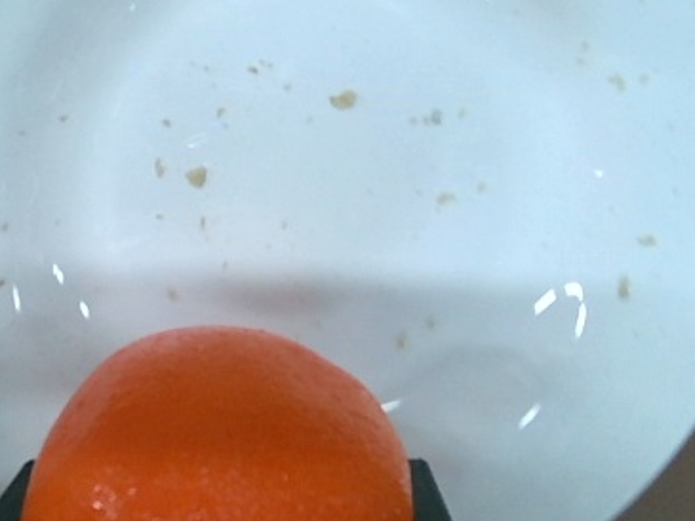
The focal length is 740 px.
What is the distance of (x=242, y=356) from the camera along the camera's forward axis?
0.133m

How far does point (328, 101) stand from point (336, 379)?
0.272 ft

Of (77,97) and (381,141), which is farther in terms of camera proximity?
(381,141)

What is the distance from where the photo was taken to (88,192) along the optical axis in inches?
7.19

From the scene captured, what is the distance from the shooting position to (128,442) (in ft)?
0.379

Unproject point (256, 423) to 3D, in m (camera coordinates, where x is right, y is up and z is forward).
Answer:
(-0.015, -0.026, 0.120)

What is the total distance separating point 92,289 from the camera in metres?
0.188

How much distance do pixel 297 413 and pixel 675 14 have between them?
13.2 cm

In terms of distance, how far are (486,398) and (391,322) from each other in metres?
0.033

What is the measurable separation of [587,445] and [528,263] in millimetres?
50

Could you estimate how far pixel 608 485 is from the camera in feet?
0.671

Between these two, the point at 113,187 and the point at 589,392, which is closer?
the point at 113,187

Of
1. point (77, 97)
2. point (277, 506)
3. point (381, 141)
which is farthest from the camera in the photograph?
point (381, 141)

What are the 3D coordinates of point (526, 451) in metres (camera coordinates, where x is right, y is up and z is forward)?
(0.047, -0.051, 0.207)

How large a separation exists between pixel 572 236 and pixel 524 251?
0.013m

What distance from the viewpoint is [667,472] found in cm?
24.8

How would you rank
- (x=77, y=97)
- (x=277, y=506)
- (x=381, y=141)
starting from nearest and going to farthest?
(x=277, y=506) → (x=77, y=97) → (x=381, y=141)

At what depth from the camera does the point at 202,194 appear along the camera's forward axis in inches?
7.53

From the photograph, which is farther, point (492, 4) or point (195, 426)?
point (492, 4)

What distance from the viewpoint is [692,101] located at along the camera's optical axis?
0.187 m

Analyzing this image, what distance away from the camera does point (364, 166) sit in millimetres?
198

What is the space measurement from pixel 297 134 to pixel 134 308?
64 millimetres

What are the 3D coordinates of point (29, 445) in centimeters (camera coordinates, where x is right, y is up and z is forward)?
(-8.2, -4.8, 18.5)
